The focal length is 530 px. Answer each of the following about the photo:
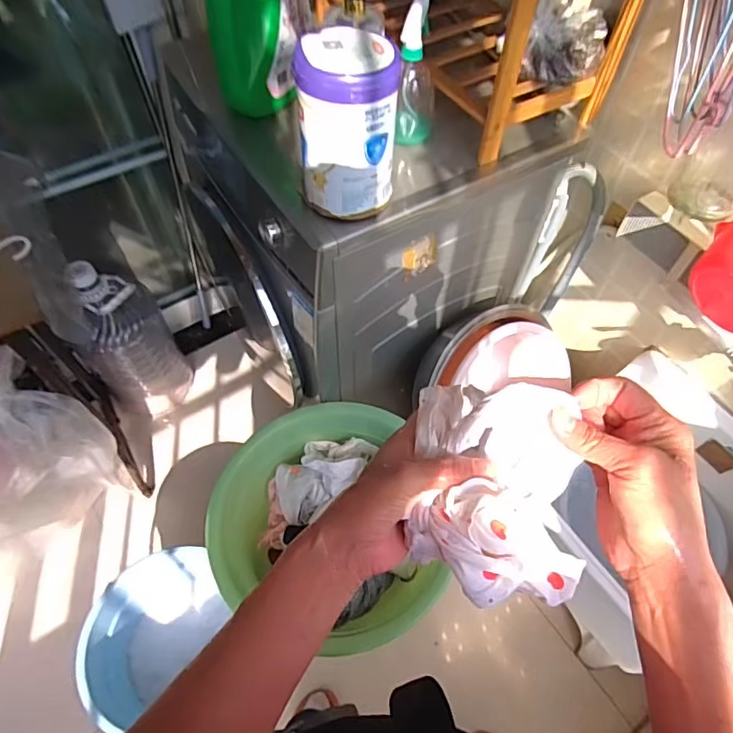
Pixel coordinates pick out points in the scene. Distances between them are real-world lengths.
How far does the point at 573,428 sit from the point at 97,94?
142.8 cm

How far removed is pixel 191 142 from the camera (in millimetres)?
1092

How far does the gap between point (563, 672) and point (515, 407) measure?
1156 mm

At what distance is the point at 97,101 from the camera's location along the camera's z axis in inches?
51.88

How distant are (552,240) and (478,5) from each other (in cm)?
46.9

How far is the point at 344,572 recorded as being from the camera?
1.080 ft

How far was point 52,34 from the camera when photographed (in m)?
1.232

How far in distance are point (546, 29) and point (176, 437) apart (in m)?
1.339

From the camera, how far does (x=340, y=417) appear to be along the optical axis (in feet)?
3.801

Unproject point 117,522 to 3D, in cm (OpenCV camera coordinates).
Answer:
(-66.1, 41.9, 140.7)

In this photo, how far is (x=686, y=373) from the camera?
3.321ft

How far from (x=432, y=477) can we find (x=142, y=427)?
1.434m

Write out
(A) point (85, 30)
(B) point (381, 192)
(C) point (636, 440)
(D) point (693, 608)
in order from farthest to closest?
(A) point (85, 30) → (B) point (381, 192) → (C) point (636, 440) → (D) point (693, 608)

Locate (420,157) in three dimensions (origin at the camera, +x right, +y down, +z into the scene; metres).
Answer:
(0.090, -0.342, 0.882)

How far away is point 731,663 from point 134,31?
1.325 metres

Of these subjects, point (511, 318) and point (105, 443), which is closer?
point (511, 318)

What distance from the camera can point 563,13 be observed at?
886 millimetres

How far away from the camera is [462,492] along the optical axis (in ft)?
1.055

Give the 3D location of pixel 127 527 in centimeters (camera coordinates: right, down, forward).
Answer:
(-63.8, 43.3, 141.0)

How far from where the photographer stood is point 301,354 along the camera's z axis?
1014mm

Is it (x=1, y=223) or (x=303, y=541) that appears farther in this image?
(x=1, y=223)

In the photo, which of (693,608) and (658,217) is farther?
(658,217)

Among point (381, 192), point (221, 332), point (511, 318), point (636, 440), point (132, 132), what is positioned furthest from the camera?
point (221, 332)
